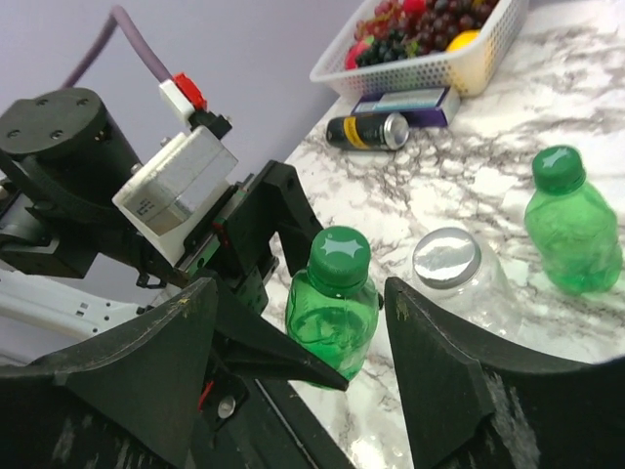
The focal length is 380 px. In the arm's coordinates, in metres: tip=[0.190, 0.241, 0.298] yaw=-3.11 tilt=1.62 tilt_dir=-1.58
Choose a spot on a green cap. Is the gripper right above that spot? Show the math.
Green cap: at (559, 171)
Going straight down, the gripper lands at: (498, 452)
Offset right in the picture ≈ 0.124 m
Offset up in the picture ≈ 0.118 m
Picture right, in the arm's axes = (cos(yaw), sin(yaw)) = (cos(-3.11), sin(-3.11)) = (-1.000, -0.032)
Picture up, in the arm's axes = (-sin(yaw), cos(yaw)) = (0.032, -1.000)
Move = offset right × picture right + offset up × picture up = 0.124 × (-1.000, -0.032) + 0.118 × (0.032, -1.000) = (-0.120, -0.122) m
New position = tip + move = (0.190, 0.241) + (-0.120, -0.122) = (0.070, 0.119) m
Distance to move = √((-0.120)² + (-0.122)²) = 0.171 m
Lined up (within 0.02 m)? 0.171 ≥ 0.02, so no
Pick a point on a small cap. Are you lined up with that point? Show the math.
Small cap: at (447, 254)
Going straight down, the gripper lands at: (498, 452)
Offset right in the picture ≈ 0.032 m, after correcting for the viewing angle (in raw pixels, the point is left of the landing spot)
Offset up in the picture ≈ 0.112 m
Picture right, in the arm's axes = (cos(yaw), sin(yaw)) = (cos(-3.11), sin(-3.11)) = (-1.000, -0.032)
Picture up, in the arm's axes = (-sin(yaw), cos(yaw)) = (0.032, -1.000)
Move = offset right × picture right + offset up × picture up = 0.032 × (-1.000, -0.032) + 0.112 × (0.032, -1.000) = (-0.028, -0.113) m
New position = tip + move = (0.190, 0.241) + (-0.028, -0.113) = (0.162, 0.128) m
Distance to move = √((-0.028)² + (-0.113)²) = 0.116 m
Lined up (within 0.02 m)? 0.116 ≥ 0.02, so no
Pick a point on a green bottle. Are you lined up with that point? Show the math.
Green bottle: at (571, 225)
Going straight down, the gripper lands at: (498, 452)
Offset right in the picture ≈ 0.120 m
Offset up in the picture ≈ 0.108 m
Picture right, in the arm's axes = (cos(yaw), sin(yaw)) = (cos(-3.11), sin(-3.11)) = (-1.000, -0.032)
Picture up, in the arm's axes = (-sin(yaw), cos(yaw)) = (0.032, -1.000)
Move = offset right × picture right + offset up × picture up = 0.120 × (-1.000, -0.032) + 0.108 × (0.032, -1.000) = (-0.117, -0.112) m
New position = tip + move = (0.190, 0.241) + (-0.117, -0.112) = (0.073, 0.129) m
Distance to move = √((-0.117)² + (-0.112)²) = 0.162 m
Lined up (within 0.02 m)? 0.162 ≥ 0.02, so no
